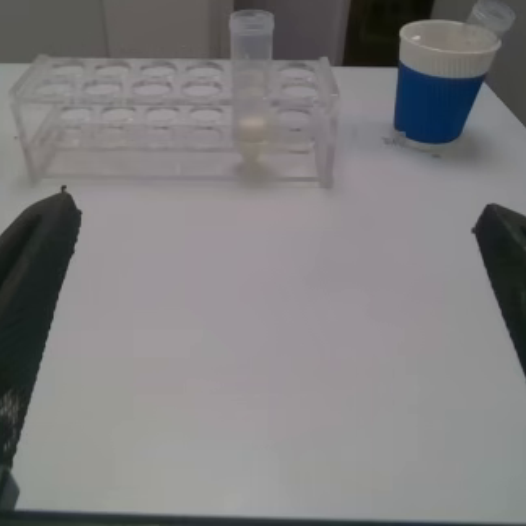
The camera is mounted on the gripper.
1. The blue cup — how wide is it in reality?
6.3 centimetres.
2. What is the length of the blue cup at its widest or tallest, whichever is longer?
10.3 centimetres.
